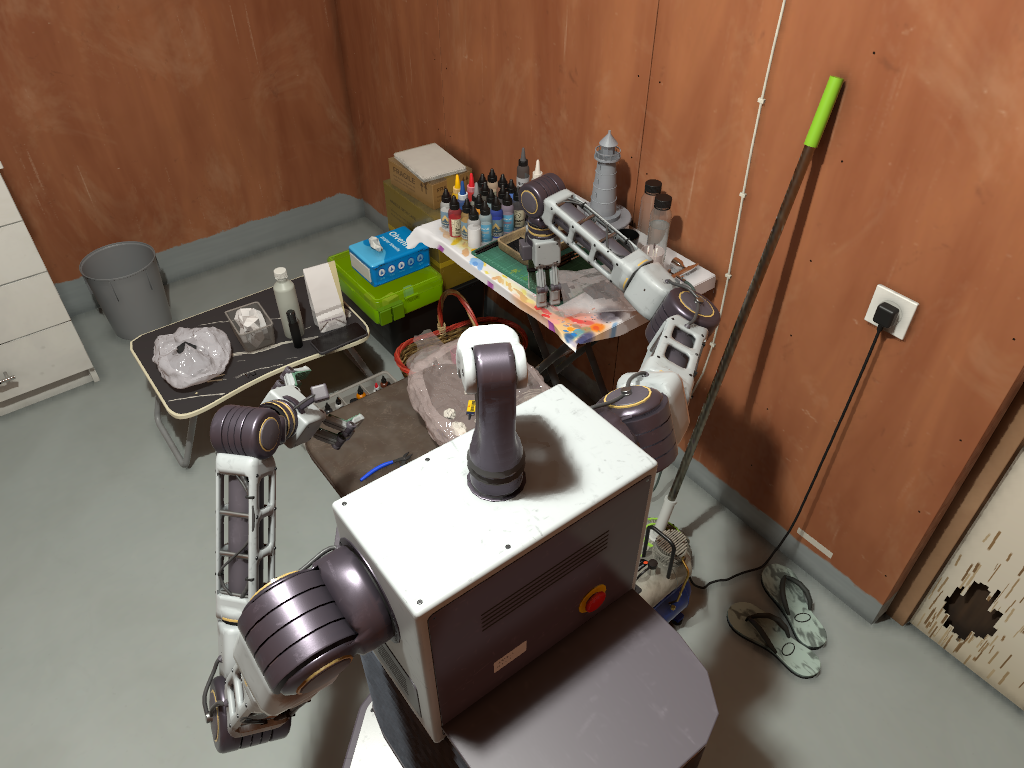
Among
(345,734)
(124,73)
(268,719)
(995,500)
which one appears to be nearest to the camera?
(268,719)

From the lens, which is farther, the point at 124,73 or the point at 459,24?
the point at 124,73

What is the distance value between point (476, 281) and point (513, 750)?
185.9cm

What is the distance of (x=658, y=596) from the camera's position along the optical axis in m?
1.659

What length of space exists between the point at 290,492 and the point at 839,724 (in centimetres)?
149.7

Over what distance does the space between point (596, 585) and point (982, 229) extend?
0.888 meters

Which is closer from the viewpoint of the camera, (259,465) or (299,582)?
(299,582)

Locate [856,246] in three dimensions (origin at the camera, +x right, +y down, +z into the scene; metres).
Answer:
(0.660, -0.264, 1.450)

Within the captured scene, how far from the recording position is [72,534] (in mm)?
2036

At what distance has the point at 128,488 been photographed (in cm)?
215.7

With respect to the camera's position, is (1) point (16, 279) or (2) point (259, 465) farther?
(1) point (16, 279)

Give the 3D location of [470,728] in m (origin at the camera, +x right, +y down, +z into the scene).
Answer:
(-0.050, 0.416, 0.913)

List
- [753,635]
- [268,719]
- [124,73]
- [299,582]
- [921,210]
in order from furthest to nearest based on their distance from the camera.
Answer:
[124,73] → [753,635] → [921,210] → [268,719] → [299,582]

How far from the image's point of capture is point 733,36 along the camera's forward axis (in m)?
1.479

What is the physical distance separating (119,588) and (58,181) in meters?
1.420

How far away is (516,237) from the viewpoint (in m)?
1.854

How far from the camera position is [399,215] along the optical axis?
2.543m

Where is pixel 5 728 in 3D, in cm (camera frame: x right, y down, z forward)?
(-110.4, 75.1, 164.8)

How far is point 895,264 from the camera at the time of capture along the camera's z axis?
140.0 centimetres

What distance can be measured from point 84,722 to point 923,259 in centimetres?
195.5

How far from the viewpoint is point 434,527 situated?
2.713 ft

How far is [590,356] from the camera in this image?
7.068ft

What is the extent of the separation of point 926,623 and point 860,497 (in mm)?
382
